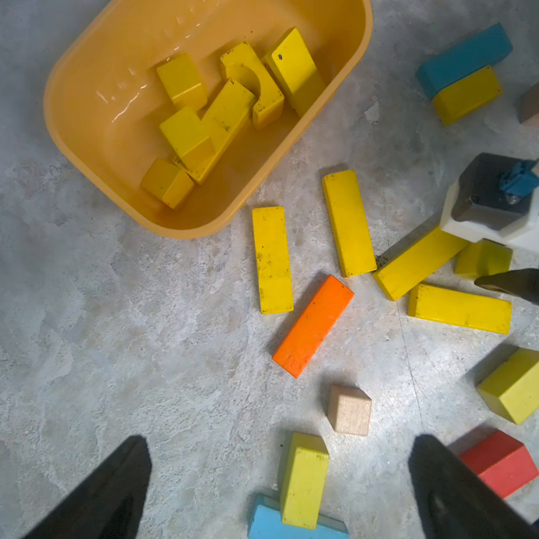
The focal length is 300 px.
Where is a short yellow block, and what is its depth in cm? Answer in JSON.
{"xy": [343, 197], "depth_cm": 27.6}
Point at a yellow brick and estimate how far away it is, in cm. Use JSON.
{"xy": [268, 218], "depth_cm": 27.1}
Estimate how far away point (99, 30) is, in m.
0.222
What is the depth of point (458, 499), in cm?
7.1
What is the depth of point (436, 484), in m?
0.080
